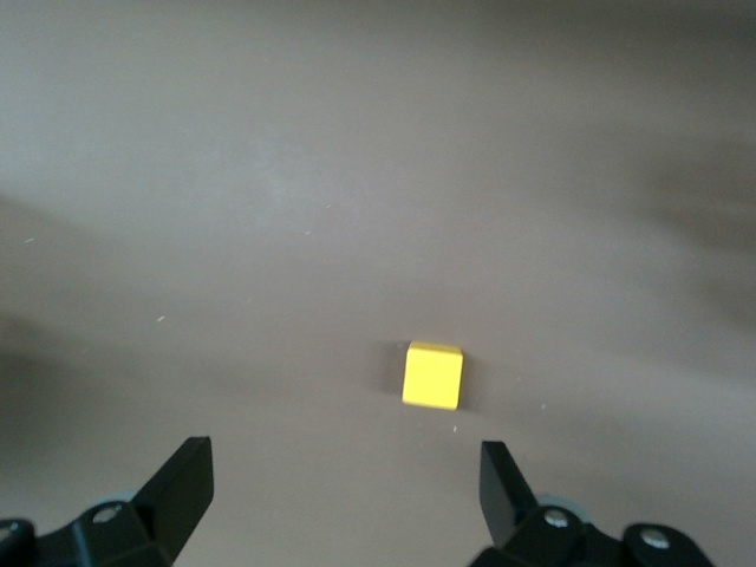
> Along the viewing direction, how far away is the block at (432, 376)?
[A] 40.7 centimeters
[B] 22.1 centimeters
[A]
> how much do we shift the wrist sideways to center the fingers on the block at (432, 376)
[A] 5.9 centimeters to the left
[B] 5.9 centimeters to the right
[B]
